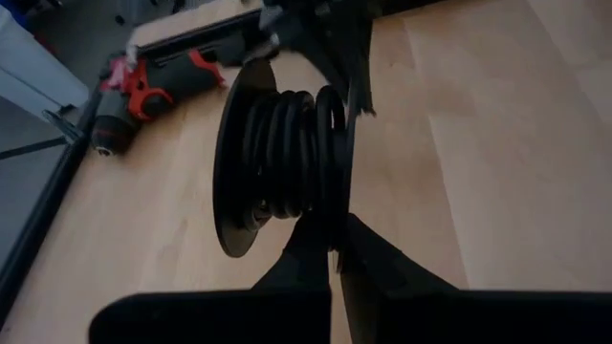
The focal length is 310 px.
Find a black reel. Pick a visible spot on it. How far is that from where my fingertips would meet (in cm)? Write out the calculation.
Where the fingertips would meet: at (336, 228), depth ~ 11.0 cm
Black reel: at (283, 157), depth ~ 9.2 cm
Forward = object depth - fingertip depth = 9.2 - 11.0 = -1.8 cm
Right of the fingertips ~ -1.7 cm
Down from the fingertips ~ -2.4 cm
Distance = sqrt(forward**2 + right**2 + down**2) = sqrt((-1.8)**2 + (-1.7)**2 + (-2.4)**2) = 3.4 cm
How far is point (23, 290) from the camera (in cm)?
35.3
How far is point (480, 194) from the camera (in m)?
0.25
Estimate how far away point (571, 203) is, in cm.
22.6
